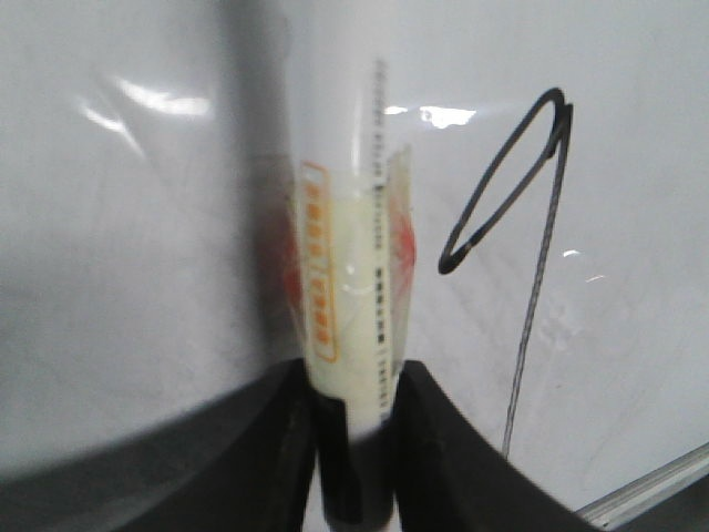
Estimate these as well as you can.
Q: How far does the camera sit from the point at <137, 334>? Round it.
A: Around 4 in
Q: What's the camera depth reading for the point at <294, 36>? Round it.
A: Around 4 in
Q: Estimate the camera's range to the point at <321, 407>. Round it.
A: Around 4 in
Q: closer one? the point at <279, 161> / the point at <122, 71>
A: The point at <122, 71>
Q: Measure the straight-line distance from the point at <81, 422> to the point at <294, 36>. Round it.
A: Around 3 in
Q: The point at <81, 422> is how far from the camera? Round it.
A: Around 4 in
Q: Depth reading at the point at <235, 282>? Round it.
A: Around 4 in
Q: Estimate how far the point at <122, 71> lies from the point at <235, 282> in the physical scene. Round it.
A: Around 2 in
